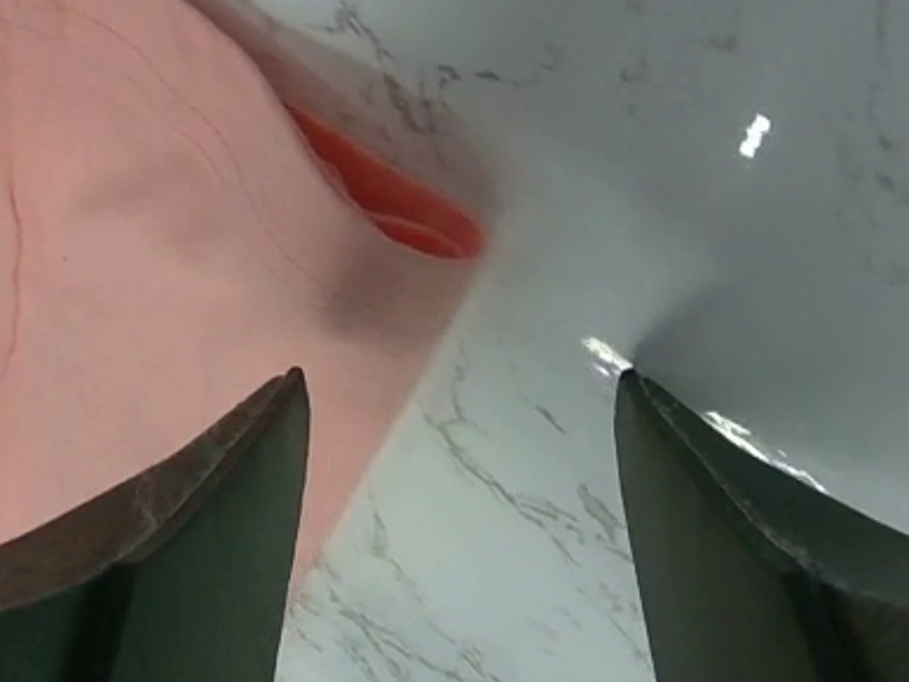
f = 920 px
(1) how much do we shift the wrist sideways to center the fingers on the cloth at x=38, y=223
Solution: Left: 10.1 cm.
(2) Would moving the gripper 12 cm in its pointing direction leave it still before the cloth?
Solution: No.
